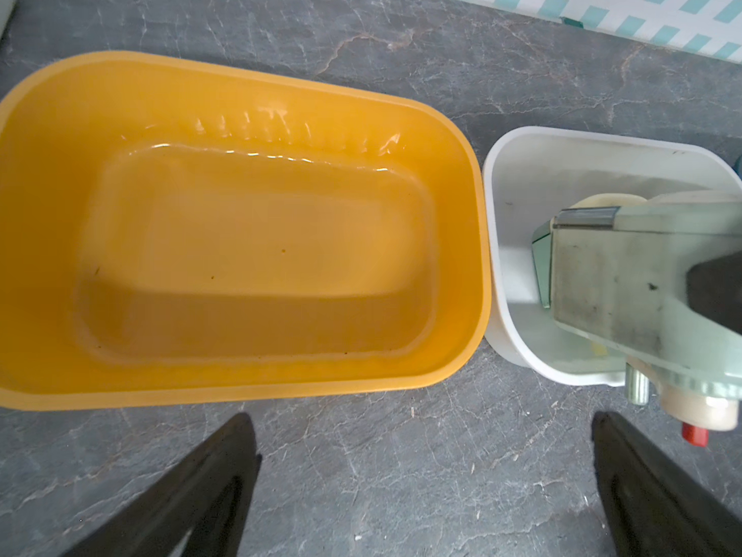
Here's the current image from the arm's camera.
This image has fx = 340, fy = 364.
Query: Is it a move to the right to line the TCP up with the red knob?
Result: Yes
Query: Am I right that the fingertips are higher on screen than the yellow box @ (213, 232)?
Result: No.
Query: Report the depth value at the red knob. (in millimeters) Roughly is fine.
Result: Around 144 millimetres.
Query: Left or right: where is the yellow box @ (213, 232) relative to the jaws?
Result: Easy: left.
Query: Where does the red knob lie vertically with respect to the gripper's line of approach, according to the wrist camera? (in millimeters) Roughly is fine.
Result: Nudge it 45 millimetres down.
